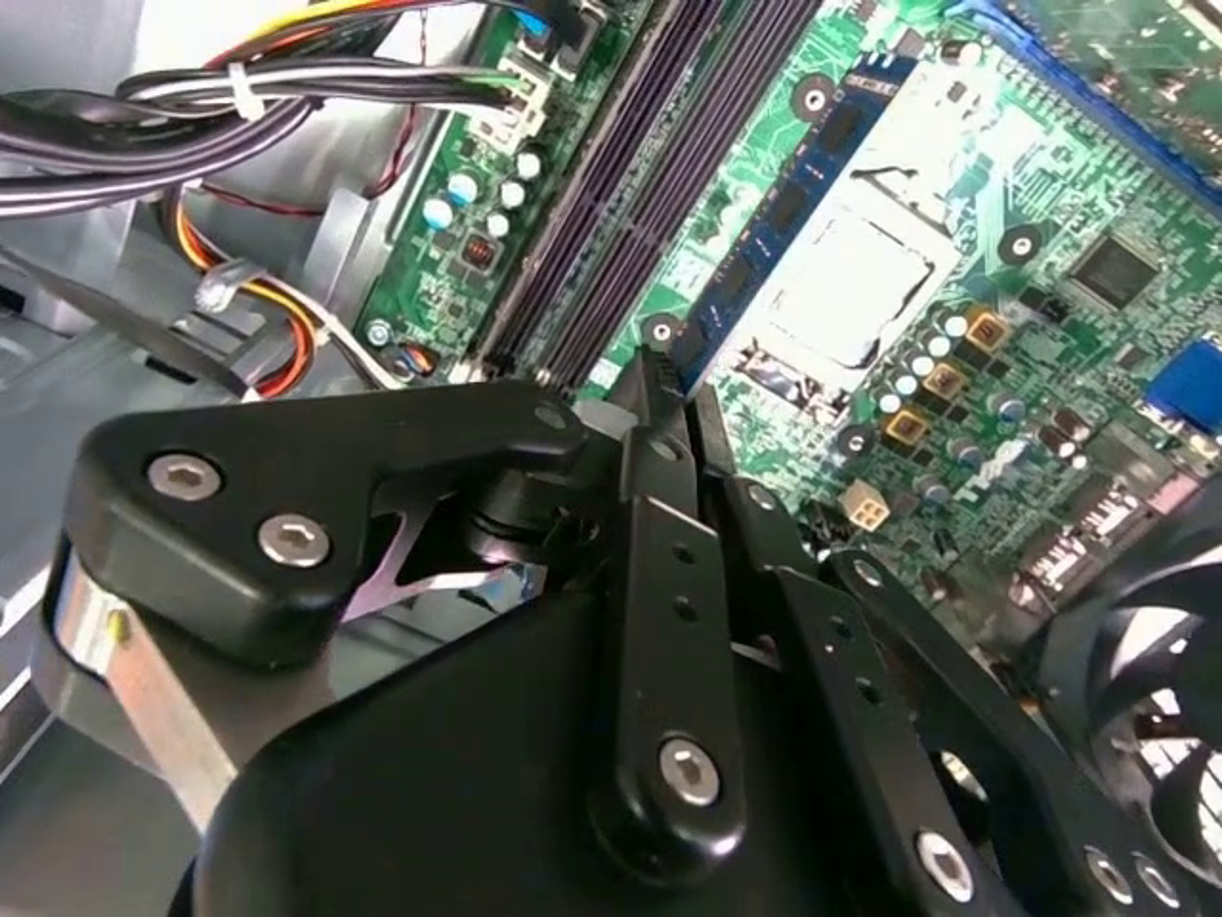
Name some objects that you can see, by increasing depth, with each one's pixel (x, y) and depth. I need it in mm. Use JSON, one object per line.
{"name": "black cable bundle", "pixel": [157, 132], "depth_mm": 149}
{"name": "black computer fan", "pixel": [1106, 715], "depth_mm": 196}
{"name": "green motherboard", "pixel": [1011, 436], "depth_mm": 246}

